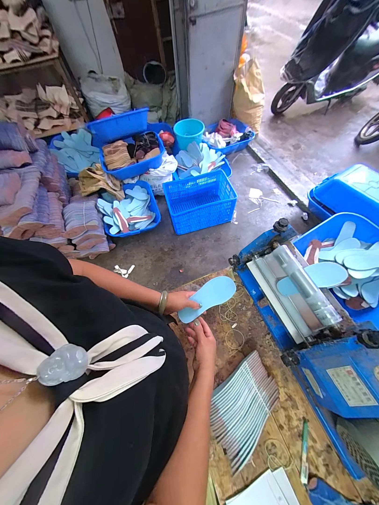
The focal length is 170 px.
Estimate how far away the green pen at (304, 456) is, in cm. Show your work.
Opposite edges: (304, 417), (304, 486)
Physical size parallel to the image plane ≈ 20.0 cm
Size in the image = 486 − 417 = 69 px
Distance = focal length × physical size ÷ size in the image = 170 × 20.0 ÷ 69 = 49.3 cm
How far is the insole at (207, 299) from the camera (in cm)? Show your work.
Opposite edges: (177, 315), (234, 282)
Physical size parallel to the image plane ≈ 20.6 cm
Size in the image = √((234 − 177)² + (315 − 282)²) = 66 px
Distance = focal length × physical size ÷ size in the image = 170 × 20.6 ÷ 66 = 53.1 cm
